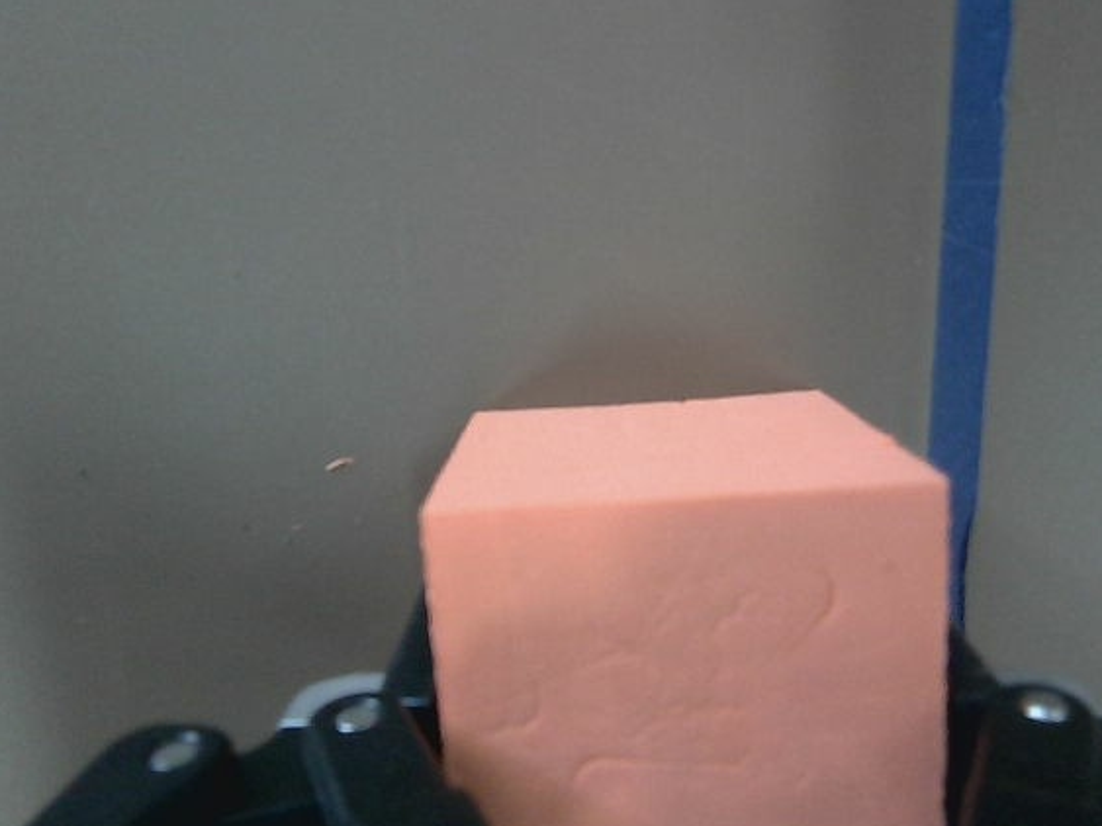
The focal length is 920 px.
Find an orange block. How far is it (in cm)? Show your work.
Position in the image: (688, 596)
Endpoints: (431, 631), (944, 631)
Size in the image = 944 - 431 = 513 px
Real size ≈ 5.9 cm
Distance = focal length × real size / size in the image = 920 × 5.9 / 513 = 10.6 cm
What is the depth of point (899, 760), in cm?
10.9
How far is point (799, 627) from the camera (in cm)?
10.6
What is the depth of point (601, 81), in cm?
15.3
